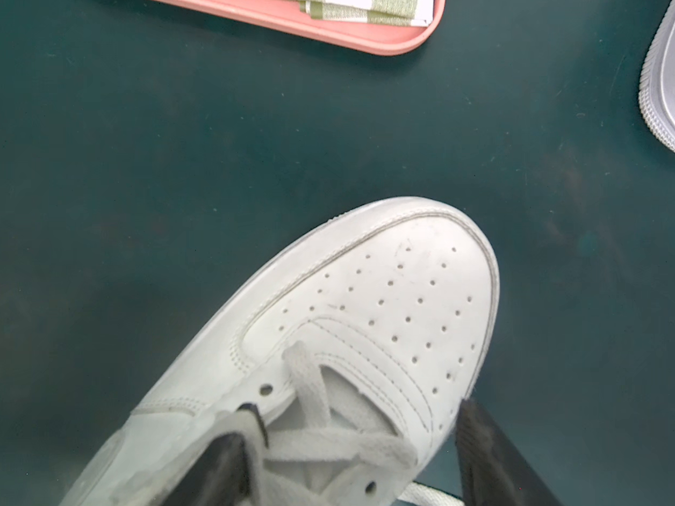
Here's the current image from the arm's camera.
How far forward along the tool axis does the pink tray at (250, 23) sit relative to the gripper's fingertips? 0.174 m.
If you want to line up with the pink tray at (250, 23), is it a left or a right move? Left.
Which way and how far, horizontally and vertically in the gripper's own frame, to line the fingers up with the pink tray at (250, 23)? Left 0.058 m, up 0.090 m.
